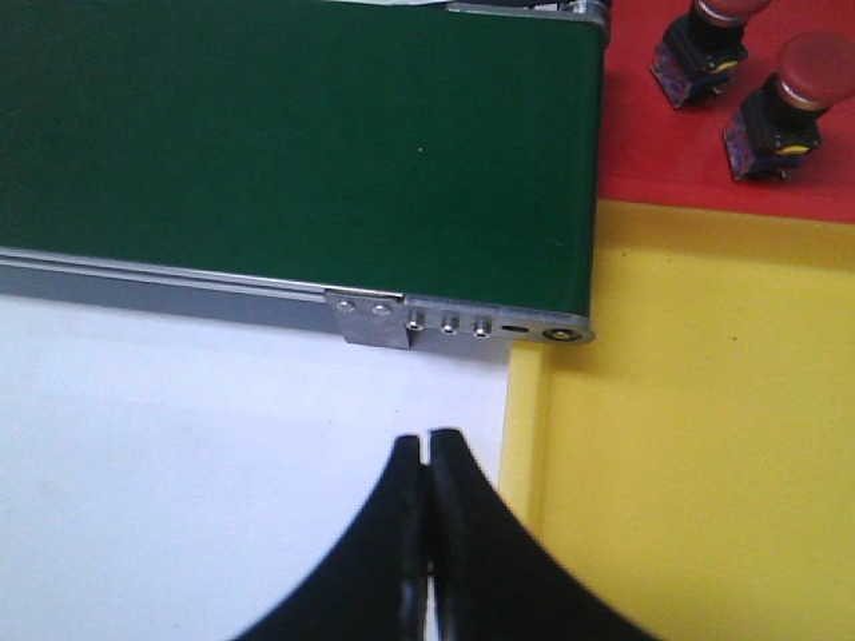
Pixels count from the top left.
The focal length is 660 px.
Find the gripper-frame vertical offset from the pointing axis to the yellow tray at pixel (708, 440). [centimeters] down: 9.9 cm
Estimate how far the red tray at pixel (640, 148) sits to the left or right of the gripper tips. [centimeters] right: 11.7 cm
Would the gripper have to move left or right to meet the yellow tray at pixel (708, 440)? right
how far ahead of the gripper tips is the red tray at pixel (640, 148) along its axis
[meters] 0.281 m
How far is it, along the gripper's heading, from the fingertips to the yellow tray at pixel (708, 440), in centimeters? 17.4 cm
